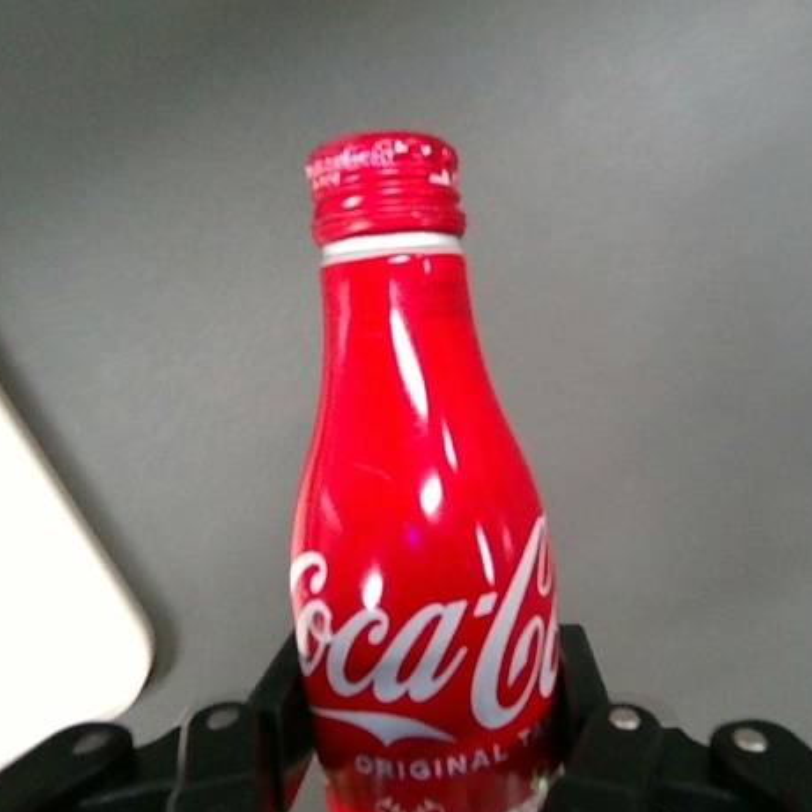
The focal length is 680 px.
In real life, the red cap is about 2.5 centimetres long.
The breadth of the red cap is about 1.6 centimetres.
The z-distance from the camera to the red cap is 10.9 centimetres.
